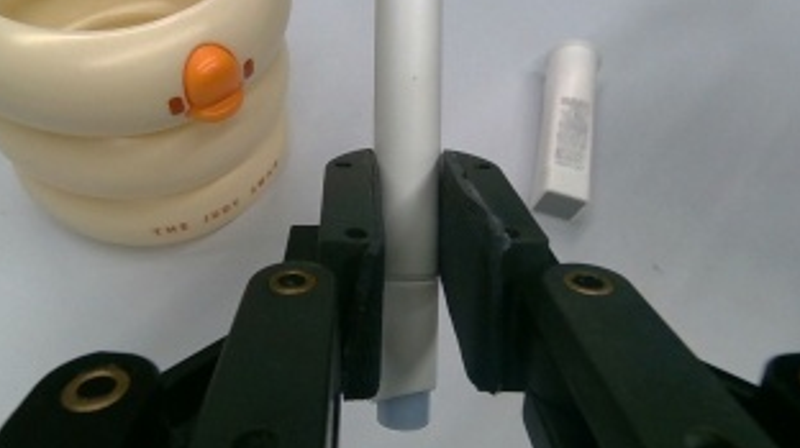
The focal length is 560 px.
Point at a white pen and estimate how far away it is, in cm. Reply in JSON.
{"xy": [406, 80], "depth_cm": 9.0}
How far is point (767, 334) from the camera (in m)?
0.225
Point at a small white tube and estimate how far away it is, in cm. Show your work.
Position in the image: (567, 124)
Opposite edges: (541, 126), (592, 131)
Apparent span = sqrt((592 - 541)**2 + (131 - 126)**2) = 51 px
True span ~ 2.2 cm
Depth = focal length * true span / apparent span = 560 * 2.2 / 51 = 24.2 cm
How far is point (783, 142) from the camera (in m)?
0.287
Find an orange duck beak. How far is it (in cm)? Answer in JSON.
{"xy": [216, 83], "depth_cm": 14.3}
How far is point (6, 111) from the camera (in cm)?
14.1
